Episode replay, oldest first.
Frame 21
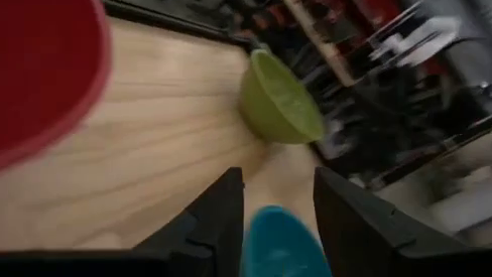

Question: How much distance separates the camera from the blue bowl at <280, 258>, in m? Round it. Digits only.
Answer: 0.4

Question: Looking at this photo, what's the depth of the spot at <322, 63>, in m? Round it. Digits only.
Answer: 3.1

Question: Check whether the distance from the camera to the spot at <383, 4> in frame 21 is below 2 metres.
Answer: no

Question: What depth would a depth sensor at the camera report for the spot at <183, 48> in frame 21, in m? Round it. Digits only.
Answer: 0.5

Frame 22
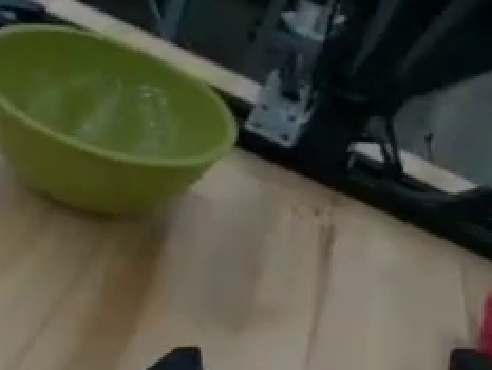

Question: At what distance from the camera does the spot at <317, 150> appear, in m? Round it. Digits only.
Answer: 0.7

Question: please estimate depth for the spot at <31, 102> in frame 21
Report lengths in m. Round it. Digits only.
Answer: 0.2

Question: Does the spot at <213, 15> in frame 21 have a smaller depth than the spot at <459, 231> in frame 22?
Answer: no

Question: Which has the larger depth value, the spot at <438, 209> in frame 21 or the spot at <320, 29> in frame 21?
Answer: spot at <438, 209> in frame 21

